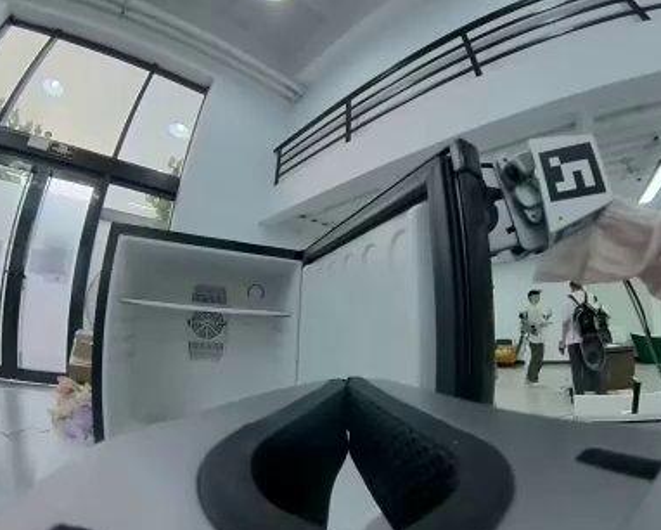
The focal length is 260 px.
Q: Q: distance between the surface at (251, 189) and the open fridge located at (196, 338) in m? Digits only.
A: 3.63
